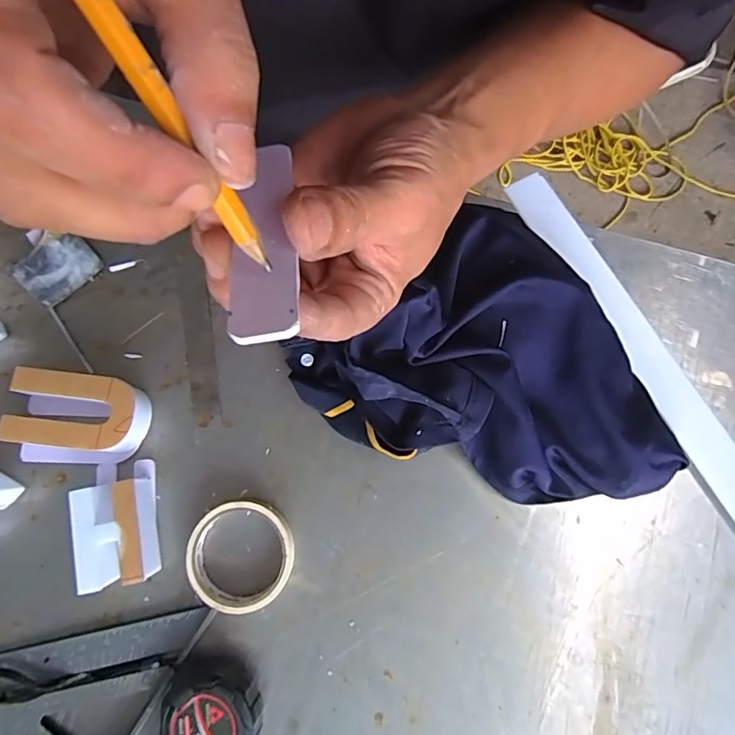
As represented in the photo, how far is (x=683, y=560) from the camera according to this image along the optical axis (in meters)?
0.493

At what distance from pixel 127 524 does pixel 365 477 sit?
20.9 centimetres

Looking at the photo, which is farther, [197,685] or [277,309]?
[197,685]

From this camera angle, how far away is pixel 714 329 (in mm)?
534

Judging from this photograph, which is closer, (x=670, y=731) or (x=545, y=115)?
(x=545, y=115)

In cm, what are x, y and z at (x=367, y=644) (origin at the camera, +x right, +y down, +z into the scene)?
(0.0, 24.4, 46.9)

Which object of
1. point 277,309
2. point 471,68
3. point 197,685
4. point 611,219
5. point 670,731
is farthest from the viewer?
point 611,219

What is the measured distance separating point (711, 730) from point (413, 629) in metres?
0.267

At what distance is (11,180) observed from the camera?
104 millimetres

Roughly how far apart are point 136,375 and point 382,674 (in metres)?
0.354

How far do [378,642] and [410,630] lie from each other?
0.031m

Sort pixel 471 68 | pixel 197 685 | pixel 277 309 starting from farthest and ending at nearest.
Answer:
1. pixel 197 685
2. pixel 471 68
3. pixel 277 309

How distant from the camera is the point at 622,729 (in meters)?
0.466

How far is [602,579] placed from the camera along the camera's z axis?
19.16 inches

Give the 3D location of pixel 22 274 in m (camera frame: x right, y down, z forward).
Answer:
(-0.343, -0.093, 0.496)

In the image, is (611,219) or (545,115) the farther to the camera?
(611,219)

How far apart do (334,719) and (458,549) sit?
178 millimetres

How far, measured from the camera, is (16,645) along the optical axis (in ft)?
1.496

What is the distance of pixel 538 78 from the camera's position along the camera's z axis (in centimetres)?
25.2

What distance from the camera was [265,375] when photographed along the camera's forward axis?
499mm

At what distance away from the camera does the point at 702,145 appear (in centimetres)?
149.5

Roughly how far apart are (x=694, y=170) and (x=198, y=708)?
5.807 feet

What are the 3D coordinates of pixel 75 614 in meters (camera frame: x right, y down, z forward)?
(-0.259, 0.217, 0.460)
